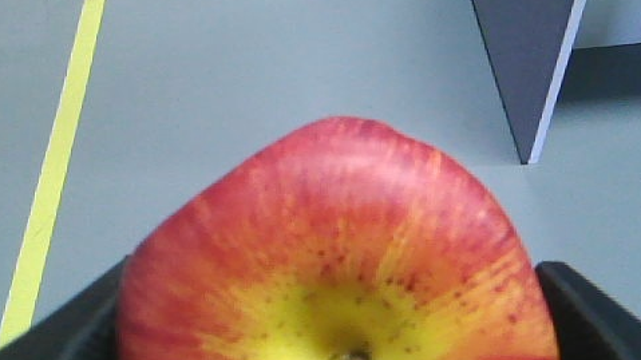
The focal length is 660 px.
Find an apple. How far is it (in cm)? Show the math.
Pixel: (333, 319)
Endpoints: (119, 300), (543, 300)
Size in pixels = 543 - 119 = 424 px
Real size ≈ 6.7 cm
Depth = focal length × real size / size in pixels = 660 × 6.7 / 424 = 10.4 cm
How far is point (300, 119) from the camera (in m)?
1.397
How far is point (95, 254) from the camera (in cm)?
127.4
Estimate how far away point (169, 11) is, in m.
1.696
